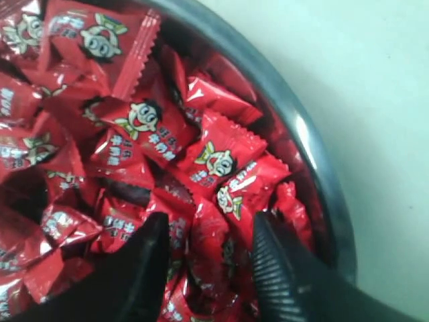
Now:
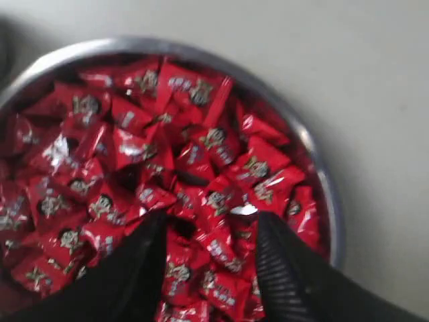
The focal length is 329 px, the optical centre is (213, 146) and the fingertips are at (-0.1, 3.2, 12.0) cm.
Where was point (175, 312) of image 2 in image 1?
out of view
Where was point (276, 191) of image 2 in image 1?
[247, 198]
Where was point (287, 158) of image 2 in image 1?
[262, 142]
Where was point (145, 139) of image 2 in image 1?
[27, 130]
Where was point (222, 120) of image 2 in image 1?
[152, 88]
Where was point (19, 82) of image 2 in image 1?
out of view
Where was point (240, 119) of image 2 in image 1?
[182, 85]
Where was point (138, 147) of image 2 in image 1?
[18, 144]
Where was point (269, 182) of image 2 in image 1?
[236, 184]
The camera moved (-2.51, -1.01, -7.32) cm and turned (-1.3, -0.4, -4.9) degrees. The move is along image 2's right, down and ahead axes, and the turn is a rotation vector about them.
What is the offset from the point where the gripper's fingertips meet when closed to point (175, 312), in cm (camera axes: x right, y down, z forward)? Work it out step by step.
Same point in image 1: out of view, so can't triangulate
Depth by eye ≈ 20.4 cm
Right of the camera ≈ -2.3 cm
Down from the camera ≈ 10.1 cm
From the fingertips = (right, down, depth) - fingertips = (-2.3, 10.1, 20.4) - (-0.1, 3.2, 12.0) = (-2.2, 6.9, 8.4) cm
If I closed now, would that point be between the fingertips? no
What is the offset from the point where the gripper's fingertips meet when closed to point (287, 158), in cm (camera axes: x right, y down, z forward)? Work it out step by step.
Same point in image 1: (262, 142)
Lens distortion: small
With the camera's turn undone = (262, 142) rotated by (1.3, 0.4, 4.9) degrees = (265, 139)
Disparity in x = 265 - 287 = -22 px
Pixels from centre = 265 - 213 = 52 px
Depth = (focal length * move right - pixels from centre * move ahead) / disparity = (329 * (-2.51) - 52 * (-7.32)) / (-22) = (-825.79 - (-380.64)) / (-22) = -445.15 / (-22) = 20.2 cm
Right of the camera = (x - centre x) * depth / focal length = (287 - 213) * 20.2 / 329 = 4.5 cm
Down from the camera = (y - centre y) * depth / focal length = (158 - 146) * 20.2 / 329 = 0.7 cm
From the fingertips = (right, down, depth) - fingertips = (4.5, 0.7, 20.2) - (-0.1, 3.2, 12.0) = (4.6, -2.5, 8.2) cm
If I closed now, would that point be between the fingertips? no
